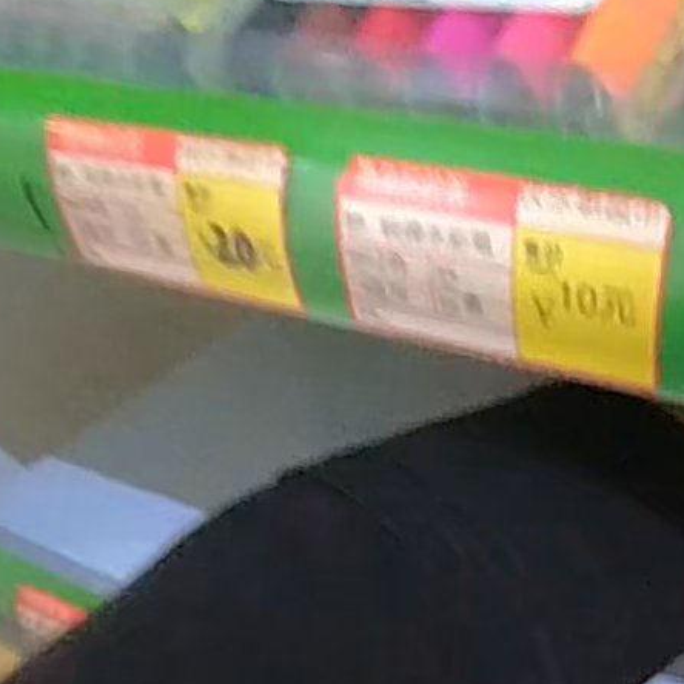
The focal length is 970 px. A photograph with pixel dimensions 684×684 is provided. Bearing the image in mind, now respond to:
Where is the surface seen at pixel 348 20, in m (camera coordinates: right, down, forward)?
(0.002, -0.067, 0.206)

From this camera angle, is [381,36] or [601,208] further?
[381,36]

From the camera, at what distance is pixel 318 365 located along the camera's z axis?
0.500m

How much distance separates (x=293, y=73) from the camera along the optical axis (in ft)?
0.676

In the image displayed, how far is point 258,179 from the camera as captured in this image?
208mm

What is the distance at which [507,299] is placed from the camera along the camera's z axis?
0.183 metres

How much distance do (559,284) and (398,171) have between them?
39 millimetres

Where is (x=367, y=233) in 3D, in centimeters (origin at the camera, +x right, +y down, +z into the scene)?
(0.6, -2.2, 19.5)

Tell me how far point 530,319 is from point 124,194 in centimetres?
10.5

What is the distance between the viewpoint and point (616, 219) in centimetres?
16.4

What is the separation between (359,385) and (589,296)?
330 mm

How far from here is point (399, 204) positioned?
0.621ft

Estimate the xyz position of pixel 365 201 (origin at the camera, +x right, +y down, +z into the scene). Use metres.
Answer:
(0.006, -0.028, 0.193)

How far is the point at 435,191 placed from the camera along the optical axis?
7.25 inches

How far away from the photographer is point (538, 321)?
0.181 meters

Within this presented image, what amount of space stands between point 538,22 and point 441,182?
36mm

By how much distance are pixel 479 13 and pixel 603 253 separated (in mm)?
57

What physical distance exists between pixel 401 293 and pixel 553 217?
3.9cm

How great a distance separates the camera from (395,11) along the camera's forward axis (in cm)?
20.2
